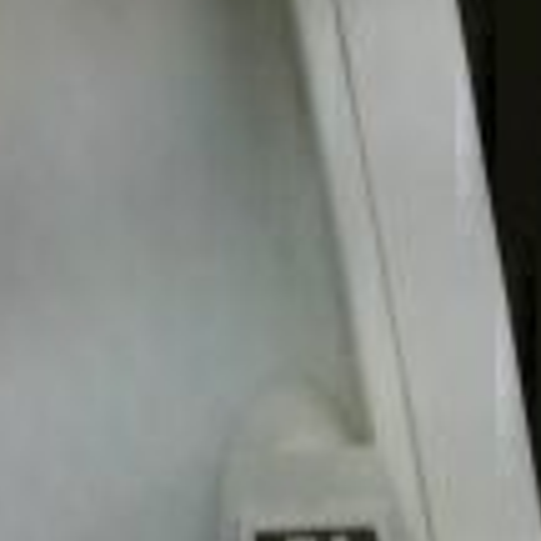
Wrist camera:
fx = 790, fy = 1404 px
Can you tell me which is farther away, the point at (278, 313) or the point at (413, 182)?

The point at (278, 313)

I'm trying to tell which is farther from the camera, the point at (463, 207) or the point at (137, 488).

The point at (137, 488)

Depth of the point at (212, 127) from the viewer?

6.8 inches

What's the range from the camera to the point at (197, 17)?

6.7 inches

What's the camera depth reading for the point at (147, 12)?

6.7 inches

